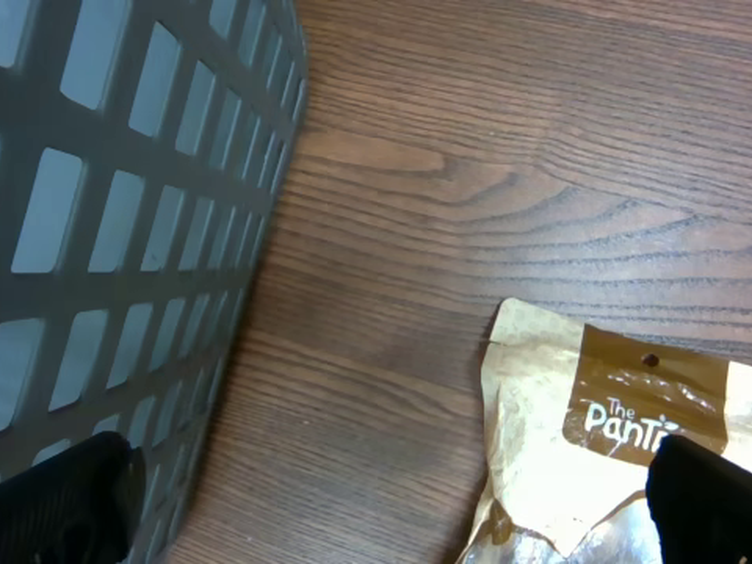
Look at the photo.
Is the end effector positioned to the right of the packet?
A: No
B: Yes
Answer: A
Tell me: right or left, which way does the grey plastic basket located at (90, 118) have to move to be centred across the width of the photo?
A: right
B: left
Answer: A
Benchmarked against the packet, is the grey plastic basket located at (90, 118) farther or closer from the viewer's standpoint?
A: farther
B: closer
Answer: B
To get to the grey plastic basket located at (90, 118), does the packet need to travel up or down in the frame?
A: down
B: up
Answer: B
